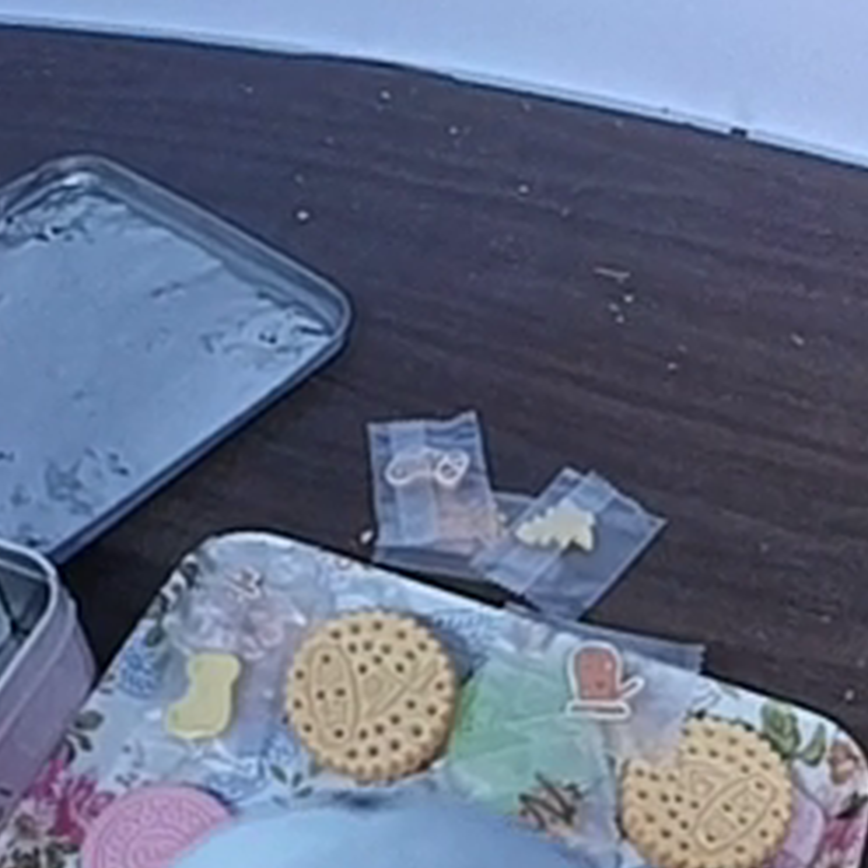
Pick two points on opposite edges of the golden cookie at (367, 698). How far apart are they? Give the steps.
Physical size: about 4.5 cm
Edge pixels: (288, 698), (453, 698)
Apparent size = 453 - 288 = 165 px
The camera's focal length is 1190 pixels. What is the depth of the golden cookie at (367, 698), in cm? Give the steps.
Depth = focal length * physical size / apparent size = 1190 * 4.5 / 165 = 32.5 cm
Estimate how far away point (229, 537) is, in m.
0.362
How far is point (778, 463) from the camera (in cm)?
39.7
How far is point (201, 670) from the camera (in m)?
0.340
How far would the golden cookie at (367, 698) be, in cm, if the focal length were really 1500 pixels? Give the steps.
Depth = focal length * physical size / apparent size = 1500 * 4.5 / 165 = 40.9 cm
